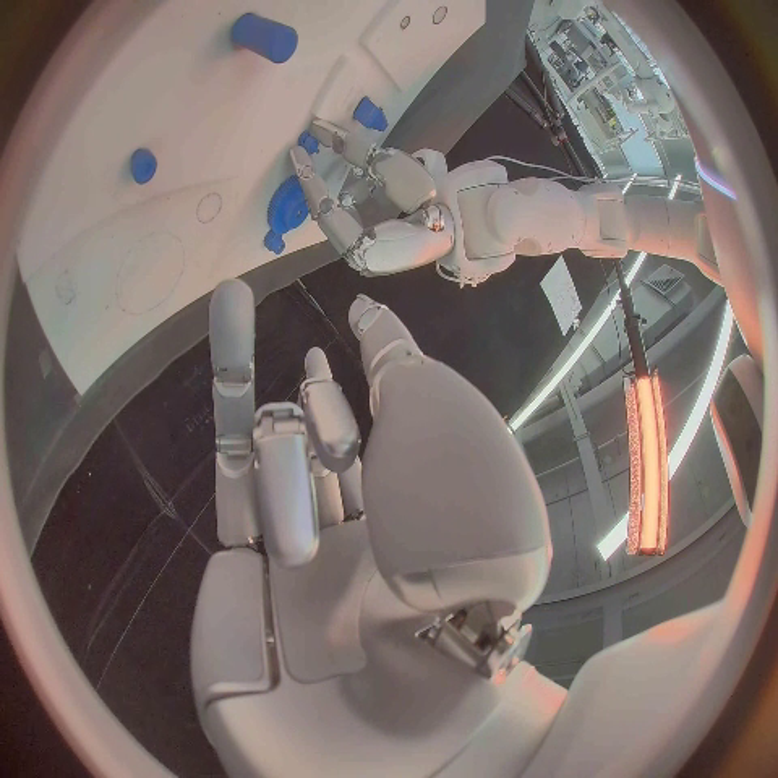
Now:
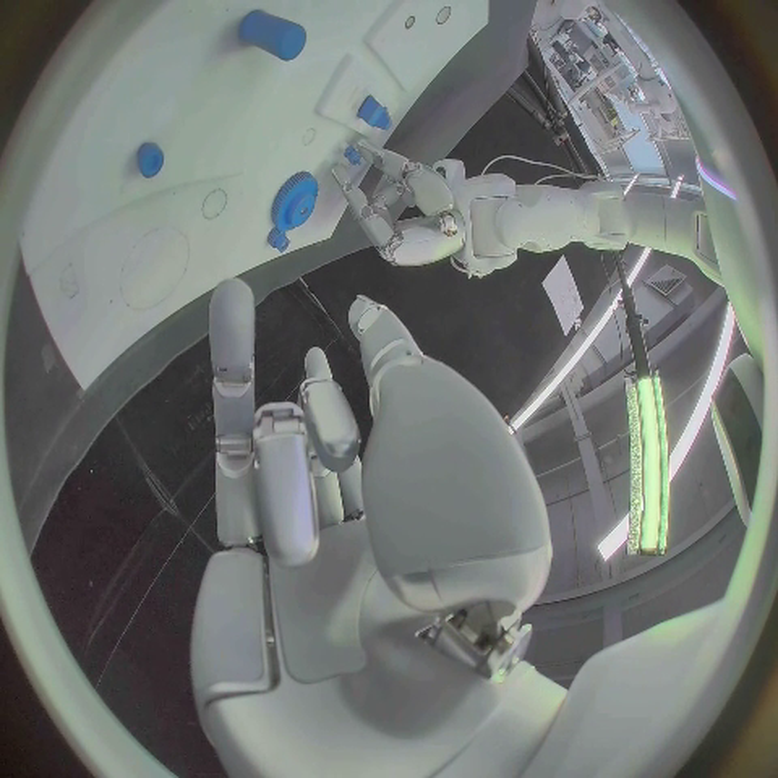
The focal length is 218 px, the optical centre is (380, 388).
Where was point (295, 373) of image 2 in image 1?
[295, 373]
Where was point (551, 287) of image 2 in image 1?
[550, 287]
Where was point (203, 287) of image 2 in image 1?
[200, 290]
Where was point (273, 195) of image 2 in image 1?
[268, 198]
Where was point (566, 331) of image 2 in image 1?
[564, 331]
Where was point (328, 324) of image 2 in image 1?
[326, 326]
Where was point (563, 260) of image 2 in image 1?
[561, 260]
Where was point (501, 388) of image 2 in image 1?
[500, 388]
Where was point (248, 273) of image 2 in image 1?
[245, 275]
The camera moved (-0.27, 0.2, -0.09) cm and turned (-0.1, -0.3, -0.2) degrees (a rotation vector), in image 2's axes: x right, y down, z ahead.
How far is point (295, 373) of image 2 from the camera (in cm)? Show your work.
Match in image 1: (295, 373)
Lens distortion: small
Corrected for the turn = (295, 373) rotated by (0.1, 0.3, 0.2) degrees = (296, 372)
Disparity in x = 296 - 295 = 1 px, too small to triangulate
Depth ≈ 81.8 cm
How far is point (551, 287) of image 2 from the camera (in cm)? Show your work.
Match in image 1: (550, 287)
Lens distortion: too large to triangulate
Depth ≈ 91.4 cm
